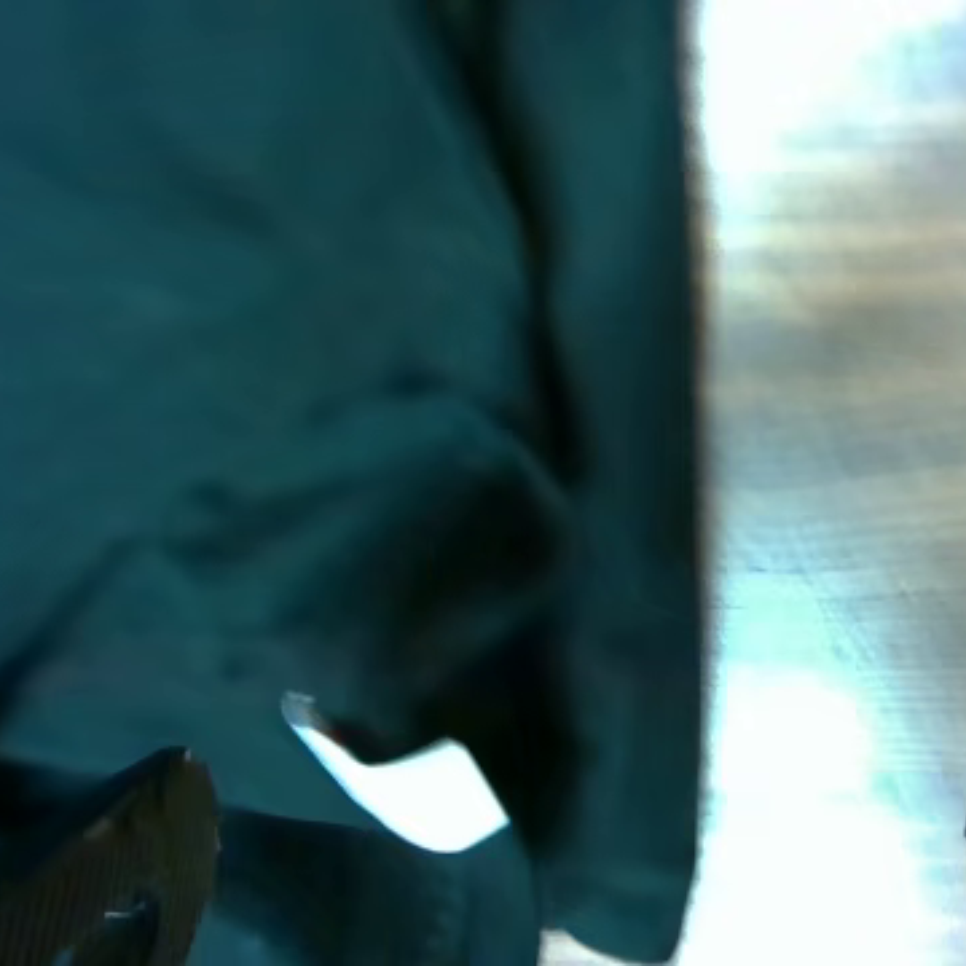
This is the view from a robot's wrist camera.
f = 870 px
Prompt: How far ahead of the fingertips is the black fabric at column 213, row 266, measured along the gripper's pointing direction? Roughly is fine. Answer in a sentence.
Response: Counting only the direction the gripper points, the black fabric at column 213, row 266 is ahead of the jaw tips by 12 cm.

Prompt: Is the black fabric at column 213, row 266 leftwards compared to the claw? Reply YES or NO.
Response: YES

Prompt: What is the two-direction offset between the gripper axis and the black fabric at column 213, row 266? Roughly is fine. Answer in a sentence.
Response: Aligning the claw with the black fabric at column 213, row 266 in gripper coordinates takes 8 cm to the left and 3 cm up.

